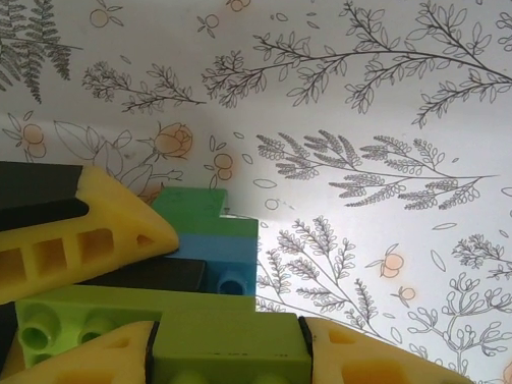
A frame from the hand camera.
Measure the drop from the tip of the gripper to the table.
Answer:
11.1 cm.
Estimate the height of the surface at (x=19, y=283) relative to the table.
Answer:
10.5 cm.
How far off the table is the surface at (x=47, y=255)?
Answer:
9.7 cm.
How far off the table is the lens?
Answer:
19.0 cm.
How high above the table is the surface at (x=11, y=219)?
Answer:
10.5 cm.
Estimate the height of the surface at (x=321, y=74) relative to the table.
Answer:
0.0 cm.
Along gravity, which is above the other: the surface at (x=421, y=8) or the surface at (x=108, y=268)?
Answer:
The surface at (x=108, y=268).
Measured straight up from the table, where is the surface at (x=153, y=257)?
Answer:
7.8 cm.
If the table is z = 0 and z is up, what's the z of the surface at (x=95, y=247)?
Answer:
8.7 cm.
